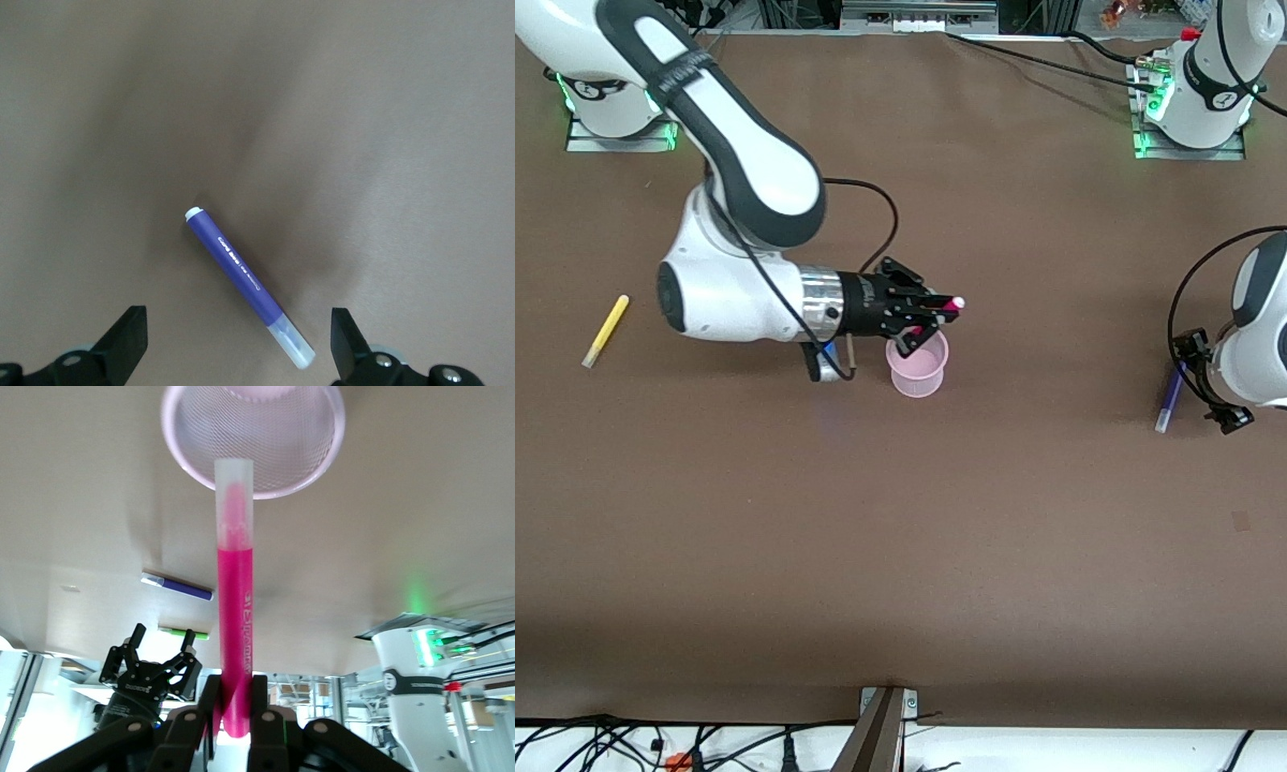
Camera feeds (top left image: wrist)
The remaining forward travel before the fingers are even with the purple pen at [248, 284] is 48 mm.
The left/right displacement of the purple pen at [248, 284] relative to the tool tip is 2 mm to the right.
